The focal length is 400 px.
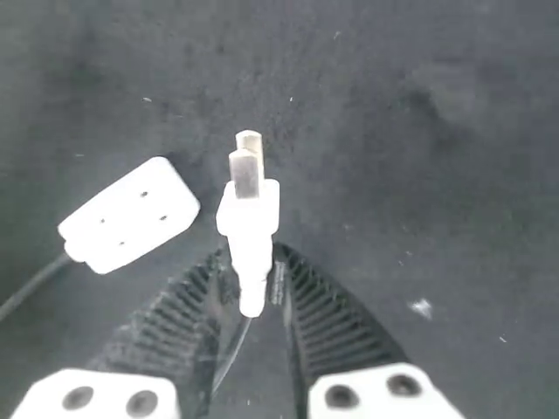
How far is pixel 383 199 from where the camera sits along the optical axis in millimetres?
169

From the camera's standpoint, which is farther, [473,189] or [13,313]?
[13,313]

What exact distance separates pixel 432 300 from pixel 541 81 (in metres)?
0.101

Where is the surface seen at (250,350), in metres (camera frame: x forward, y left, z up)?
(0.195, 0.012, -0.072)

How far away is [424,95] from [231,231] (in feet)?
0.312

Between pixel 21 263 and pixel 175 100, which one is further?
pixel 21 263

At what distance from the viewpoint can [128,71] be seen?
0.153 metres

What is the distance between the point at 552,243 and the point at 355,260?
86 millimetres

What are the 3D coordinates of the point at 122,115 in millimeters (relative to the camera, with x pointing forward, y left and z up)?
(159, 61, 35)

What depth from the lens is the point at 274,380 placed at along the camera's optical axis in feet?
0.658

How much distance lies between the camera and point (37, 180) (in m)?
0.169

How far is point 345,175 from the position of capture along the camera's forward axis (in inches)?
6.51

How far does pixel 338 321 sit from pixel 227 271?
0.126 feet

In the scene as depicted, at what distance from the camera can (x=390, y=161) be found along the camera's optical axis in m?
0.163

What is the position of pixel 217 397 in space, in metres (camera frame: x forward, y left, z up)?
(0.205, 0.030, -0.100)

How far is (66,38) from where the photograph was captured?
5.87 inches

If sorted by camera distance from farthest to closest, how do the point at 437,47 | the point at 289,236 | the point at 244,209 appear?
the point at 289,236 → the point at 437,47 → the point at 244,209

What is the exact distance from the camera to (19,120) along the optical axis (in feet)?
0.525

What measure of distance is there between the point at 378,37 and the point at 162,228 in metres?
0.110

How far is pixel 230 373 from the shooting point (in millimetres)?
200

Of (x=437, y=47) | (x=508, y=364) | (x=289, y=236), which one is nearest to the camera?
(x=437, y=47)

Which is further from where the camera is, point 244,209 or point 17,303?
point 17,303

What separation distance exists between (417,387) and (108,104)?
144 mm
